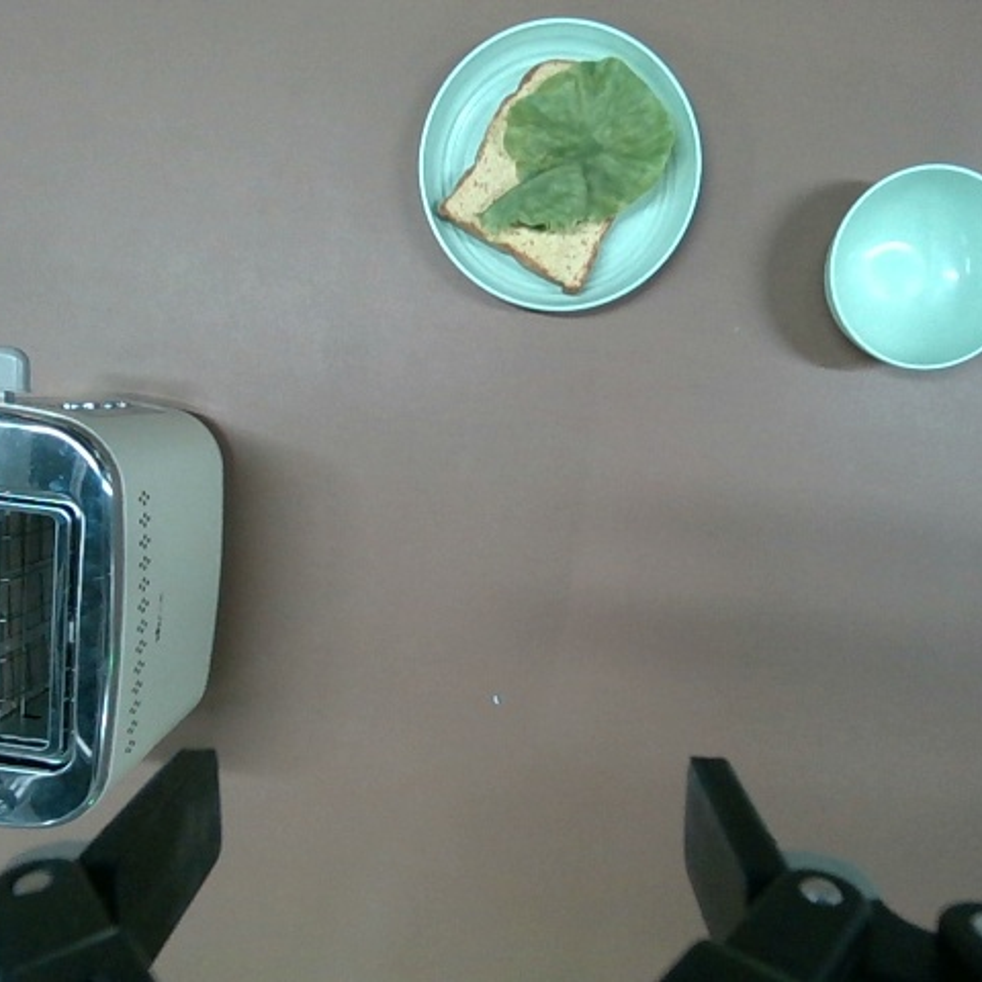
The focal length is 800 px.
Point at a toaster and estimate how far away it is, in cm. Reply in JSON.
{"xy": [84, 502], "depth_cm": 43.9}
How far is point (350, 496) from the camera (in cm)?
61.2
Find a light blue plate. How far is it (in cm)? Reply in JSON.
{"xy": [649, 230], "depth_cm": 57.3}
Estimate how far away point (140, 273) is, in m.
0.594
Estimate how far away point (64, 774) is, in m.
0.468
